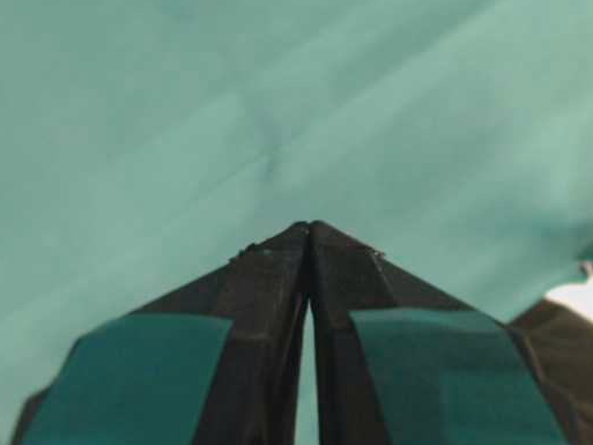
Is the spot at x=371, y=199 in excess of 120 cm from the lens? no
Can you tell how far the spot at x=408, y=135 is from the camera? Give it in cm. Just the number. 49
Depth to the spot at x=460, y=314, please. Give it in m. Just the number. 0.08
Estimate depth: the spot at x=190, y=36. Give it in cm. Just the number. 41
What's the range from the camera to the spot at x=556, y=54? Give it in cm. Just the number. 52
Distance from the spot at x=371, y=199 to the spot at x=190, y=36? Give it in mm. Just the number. 165
